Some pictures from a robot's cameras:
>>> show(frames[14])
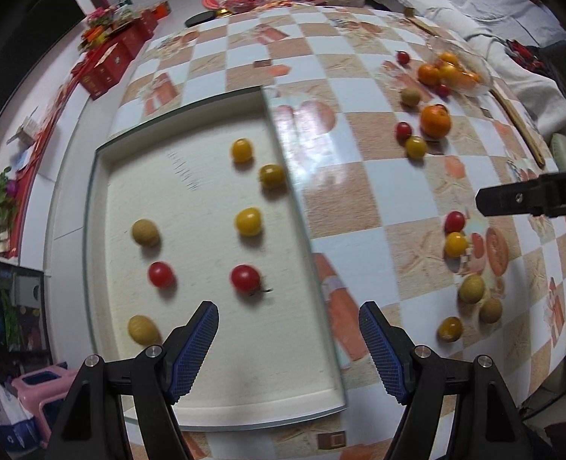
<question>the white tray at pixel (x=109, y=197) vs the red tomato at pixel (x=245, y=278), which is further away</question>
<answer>the white tray</answer>
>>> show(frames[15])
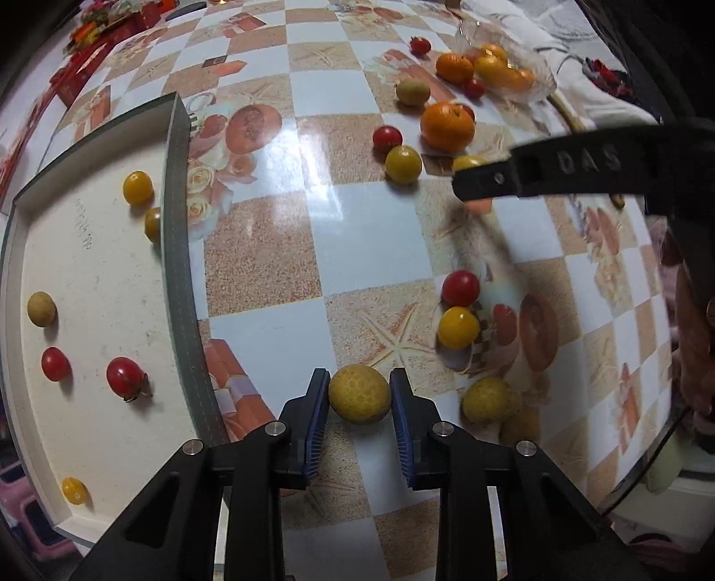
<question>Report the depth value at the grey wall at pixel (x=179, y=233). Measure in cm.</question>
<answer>about 12.4 centimetres</answer>
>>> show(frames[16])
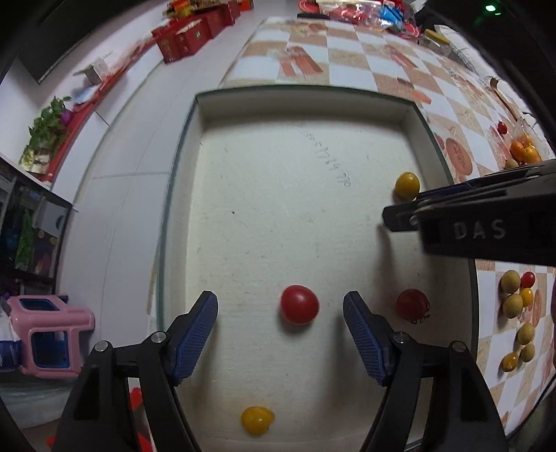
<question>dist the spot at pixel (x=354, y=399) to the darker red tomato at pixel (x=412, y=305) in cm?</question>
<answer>about 7.9 centimetres</answer>
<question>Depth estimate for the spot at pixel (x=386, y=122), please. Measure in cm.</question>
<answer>about 17.6 centimetres</answer>
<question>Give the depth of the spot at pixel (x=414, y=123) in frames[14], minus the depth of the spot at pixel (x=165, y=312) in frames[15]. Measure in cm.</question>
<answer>9.4 centimetres</answer>
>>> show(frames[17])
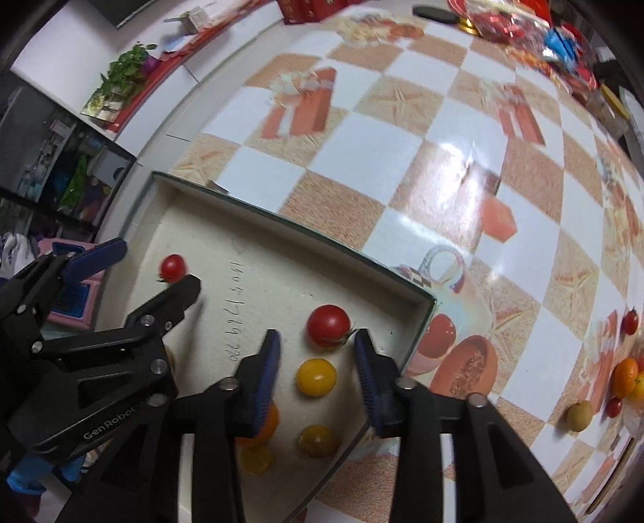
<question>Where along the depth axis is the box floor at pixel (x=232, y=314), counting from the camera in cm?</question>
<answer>about 15.3 centimetres</answer>
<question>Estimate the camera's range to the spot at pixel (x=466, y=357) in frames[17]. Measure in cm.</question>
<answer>about 12.6 centimetres</answer>
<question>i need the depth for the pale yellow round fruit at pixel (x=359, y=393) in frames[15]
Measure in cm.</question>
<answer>about 10.0 centimetres</answer>
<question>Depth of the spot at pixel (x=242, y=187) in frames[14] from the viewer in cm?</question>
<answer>about 20.4 centimetres</answer>
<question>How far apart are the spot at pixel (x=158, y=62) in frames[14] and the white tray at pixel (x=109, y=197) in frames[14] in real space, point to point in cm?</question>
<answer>about 28.1 centimetres</answer>
